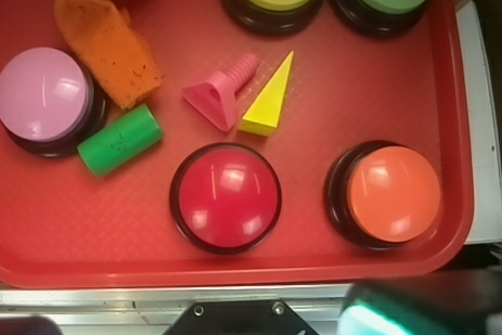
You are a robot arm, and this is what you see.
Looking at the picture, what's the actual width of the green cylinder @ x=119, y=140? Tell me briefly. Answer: About 0.030 m, judging by the image.
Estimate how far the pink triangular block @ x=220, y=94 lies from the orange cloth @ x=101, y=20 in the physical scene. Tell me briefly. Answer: Approximately 0.104 m.
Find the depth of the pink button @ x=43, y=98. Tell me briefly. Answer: About 0.258 m from the camera.
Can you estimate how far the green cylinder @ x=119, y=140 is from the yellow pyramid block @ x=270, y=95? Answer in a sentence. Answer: The distance is about 0.116 m.
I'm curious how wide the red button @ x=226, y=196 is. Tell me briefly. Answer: roughly 0.085 m
